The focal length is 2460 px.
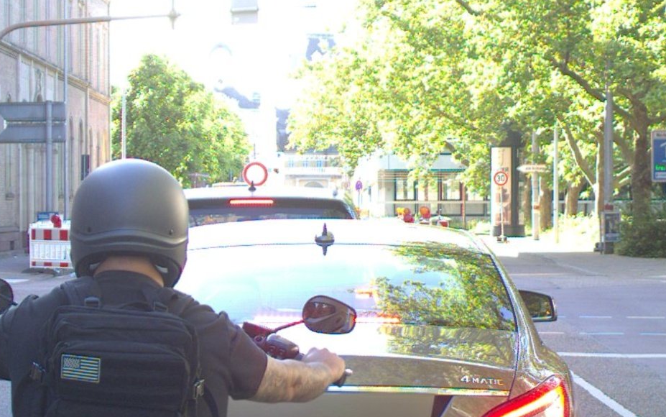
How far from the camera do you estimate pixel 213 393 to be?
5.02 m

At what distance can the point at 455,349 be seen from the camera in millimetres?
8285

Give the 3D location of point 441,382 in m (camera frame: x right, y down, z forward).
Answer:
(0.35, 0.56, 7.97)

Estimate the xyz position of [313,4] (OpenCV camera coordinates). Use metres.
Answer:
(-0.41, -4.26, 51.83)

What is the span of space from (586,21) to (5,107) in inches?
670

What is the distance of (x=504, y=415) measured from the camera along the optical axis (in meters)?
7.99

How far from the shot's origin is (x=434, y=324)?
28.1ft

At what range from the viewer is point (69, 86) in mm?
77774

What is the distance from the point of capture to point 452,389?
26.2ft

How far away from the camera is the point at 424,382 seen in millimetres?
7983

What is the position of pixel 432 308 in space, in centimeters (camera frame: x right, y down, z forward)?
(36, 36, 890)

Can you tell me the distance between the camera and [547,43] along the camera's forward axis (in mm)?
71534

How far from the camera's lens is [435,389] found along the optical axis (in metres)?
7.93
